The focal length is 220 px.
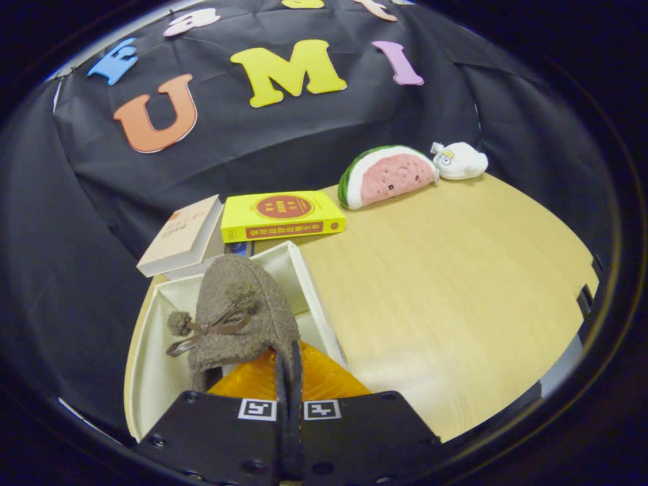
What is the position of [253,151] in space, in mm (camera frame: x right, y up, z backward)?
(-233, 365, -660)

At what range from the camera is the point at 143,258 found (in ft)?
1.195

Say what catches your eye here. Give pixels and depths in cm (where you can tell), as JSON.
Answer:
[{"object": "open white storage box", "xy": [149, 358], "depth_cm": 13.8}, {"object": "brown felt shoe", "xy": [240, 317]}]

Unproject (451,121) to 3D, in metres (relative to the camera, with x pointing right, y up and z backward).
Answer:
(0.650, 0.674, -0.747)

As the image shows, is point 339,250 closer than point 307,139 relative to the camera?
Yes

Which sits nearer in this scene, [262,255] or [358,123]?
[262,255]

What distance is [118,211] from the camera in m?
0.558

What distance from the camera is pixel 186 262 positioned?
14.58 inches

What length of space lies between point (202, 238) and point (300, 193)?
0.934 feet

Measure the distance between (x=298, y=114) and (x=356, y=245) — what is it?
0.566 m

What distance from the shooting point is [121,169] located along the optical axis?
48.9 centimetres

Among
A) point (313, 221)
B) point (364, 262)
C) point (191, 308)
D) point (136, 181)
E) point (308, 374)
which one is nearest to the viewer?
point (308, 374)

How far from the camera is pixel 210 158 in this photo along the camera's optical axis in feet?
2.039

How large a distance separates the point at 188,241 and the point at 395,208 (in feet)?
1.634

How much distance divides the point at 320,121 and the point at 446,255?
641 mm

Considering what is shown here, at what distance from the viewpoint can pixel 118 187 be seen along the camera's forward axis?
51.8cm

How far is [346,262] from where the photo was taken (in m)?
0.403

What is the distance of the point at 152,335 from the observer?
0.541 ft
